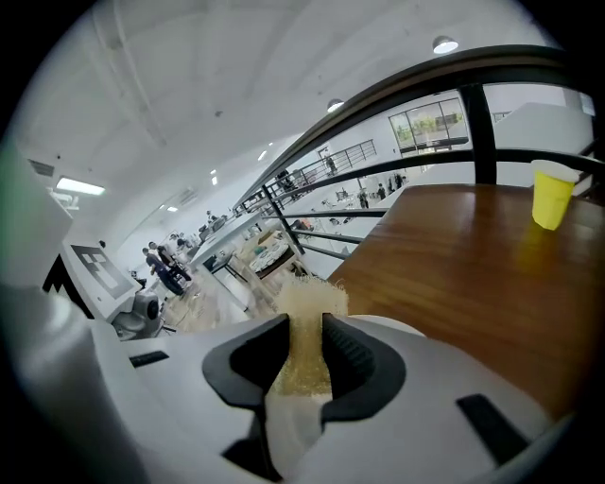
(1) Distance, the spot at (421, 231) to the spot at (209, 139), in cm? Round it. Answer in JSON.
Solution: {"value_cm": 409}
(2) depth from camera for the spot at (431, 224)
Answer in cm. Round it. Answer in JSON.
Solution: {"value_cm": 18}
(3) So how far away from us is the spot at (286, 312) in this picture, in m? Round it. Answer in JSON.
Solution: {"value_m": 0.11}
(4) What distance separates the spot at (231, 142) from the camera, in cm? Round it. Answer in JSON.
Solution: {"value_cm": 282}
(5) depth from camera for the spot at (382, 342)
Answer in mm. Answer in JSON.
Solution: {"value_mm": 60}
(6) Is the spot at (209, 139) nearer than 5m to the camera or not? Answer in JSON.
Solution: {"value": true}
